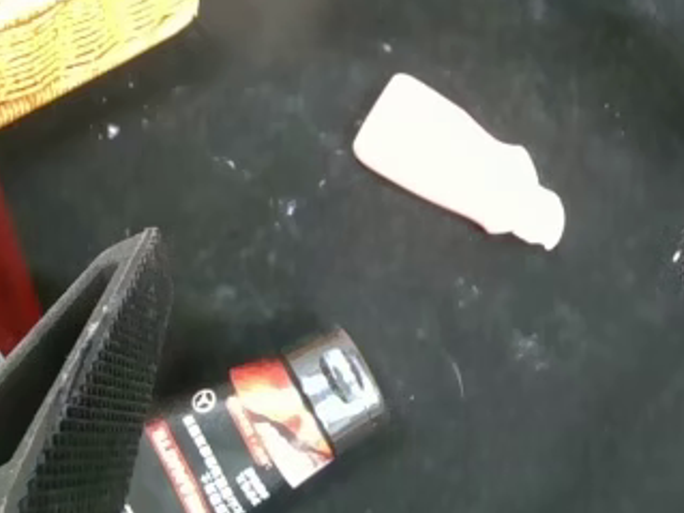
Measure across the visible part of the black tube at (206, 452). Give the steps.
True size ≈ 5.3 cm
Edges: (166, 401), (253, 510)
Apparent size = √((253 − 166)² + (510 − 401)²) = 139 px
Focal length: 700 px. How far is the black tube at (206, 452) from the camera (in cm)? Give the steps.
Distance = focal length × true size / apparent size = 700 × 5.3 / 139 = 26.7 cm
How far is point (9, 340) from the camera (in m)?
0.247
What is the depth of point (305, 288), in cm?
32.8
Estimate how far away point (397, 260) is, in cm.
34.8
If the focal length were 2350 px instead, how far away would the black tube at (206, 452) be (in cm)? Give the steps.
Distance = focal length × true size / apparent size = 2350 × 5.3 / 139 = 89.6 cm
